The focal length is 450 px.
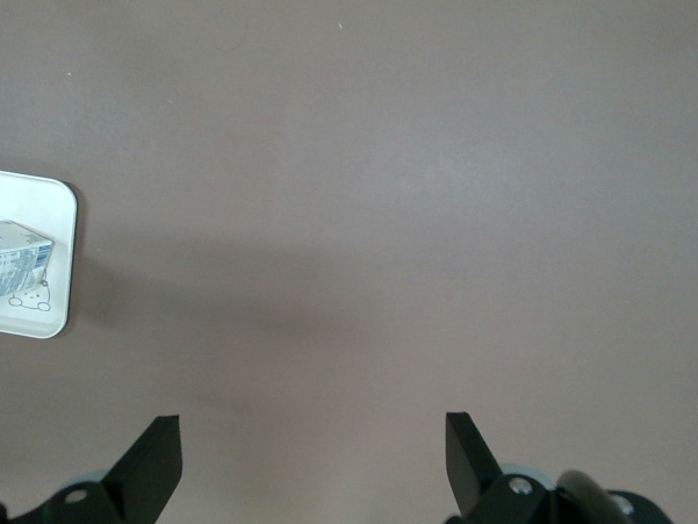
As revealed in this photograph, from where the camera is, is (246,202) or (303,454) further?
(303,454)

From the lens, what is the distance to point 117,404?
24.92 inches

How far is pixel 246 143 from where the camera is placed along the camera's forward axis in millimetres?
582

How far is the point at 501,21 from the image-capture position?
21.68 inches

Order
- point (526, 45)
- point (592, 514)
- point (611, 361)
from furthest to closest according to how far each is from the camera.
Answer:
point (611, 361) → point (526, 45) → point (592, 514)

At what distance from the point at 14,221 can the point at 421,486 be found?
66.8 cm

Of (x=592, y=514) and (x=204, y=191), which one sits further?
(x=204, y=191)

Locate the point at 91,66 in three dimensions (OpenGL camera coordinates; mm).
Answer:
(-339, 256, -578)

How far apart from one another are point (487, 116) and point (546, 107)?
0.243ft

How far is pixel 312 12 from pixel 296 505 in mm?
669

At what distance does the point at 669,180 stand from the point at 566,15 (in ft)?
0.798

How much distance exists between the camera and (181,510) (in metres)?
0.649

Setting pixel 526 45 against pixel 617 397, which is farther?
pixel 617 397

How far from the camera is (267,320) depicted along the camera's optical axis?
0.609m

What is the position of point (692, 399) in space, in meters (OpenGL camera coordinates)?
(0.456, -0.182, -0.598)

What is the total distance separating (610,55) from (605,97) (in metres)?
0.050

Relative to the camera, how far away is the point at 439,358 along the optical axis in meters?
0.605

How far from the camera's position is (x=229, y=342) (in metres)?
0.614

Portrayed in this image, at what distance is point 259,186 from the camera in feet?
1.928

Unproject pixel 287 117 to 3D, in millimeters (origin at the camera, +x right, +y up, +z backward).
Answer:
(-79, 186, -576)

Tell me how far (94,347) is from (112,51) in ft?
1.317

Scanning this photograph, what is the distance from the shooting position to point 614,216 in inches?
22.58

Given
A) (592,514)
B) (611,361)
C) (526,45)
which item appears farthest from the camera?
(611,361)
